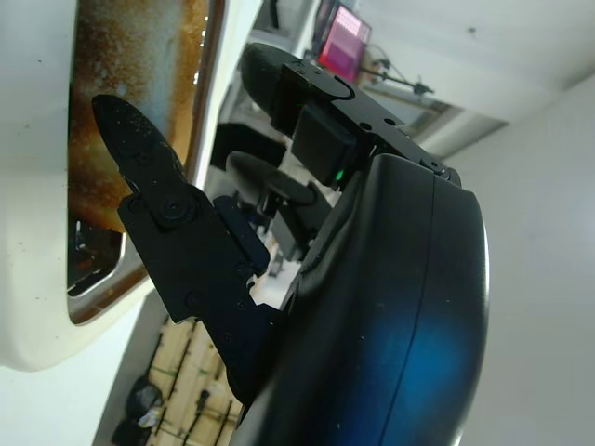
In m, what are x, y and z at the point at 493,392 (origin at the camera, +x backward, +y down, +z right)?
(-3.189, 2.003, 2.356)

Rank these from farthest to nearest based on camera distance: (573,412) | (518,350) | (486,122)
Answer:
(486,122)
(518,350)
(573,412)

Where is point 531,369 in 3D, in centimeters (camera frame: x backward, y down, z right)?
(-293.3, 160.5, 258.9)

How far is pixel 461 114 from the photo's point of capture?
499.9 centimetres

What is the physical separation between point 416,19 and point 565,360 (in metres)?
4.35

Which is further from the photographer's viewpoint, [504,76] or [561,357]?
[504,76]

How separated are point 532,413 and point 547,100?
14.250ft

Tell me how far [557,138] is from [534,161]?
1.241ft

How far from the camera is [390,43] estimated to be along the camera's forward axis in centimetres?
417.0

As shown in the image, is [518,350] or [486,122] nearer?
[518,350]

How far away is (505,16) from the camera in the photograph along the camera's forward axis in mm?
3351

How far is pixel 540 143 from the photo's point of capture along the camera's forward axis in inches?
157.59

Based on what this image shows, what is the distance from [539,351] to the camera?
2.92 m

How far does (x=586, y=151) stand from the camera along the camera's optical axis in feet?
10.79

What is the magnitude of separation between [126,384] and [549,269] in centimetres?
454.4

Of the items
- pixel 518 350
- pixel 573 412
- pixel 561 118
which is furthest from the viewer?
pixel 561 118

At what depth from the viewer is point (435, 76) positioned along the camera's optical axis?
14.665 feet

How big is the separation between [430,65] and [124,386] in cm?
559.2

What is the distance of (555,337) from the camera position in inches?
111.85

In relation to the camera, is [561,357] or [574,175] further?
[574,175]

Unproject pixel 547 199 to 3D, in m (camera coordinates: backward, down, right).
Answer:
(-3.553, -0.262, 3.311)

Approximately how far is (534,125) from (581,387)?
143.82 inches

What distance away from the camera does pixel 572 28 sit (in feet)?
10.47
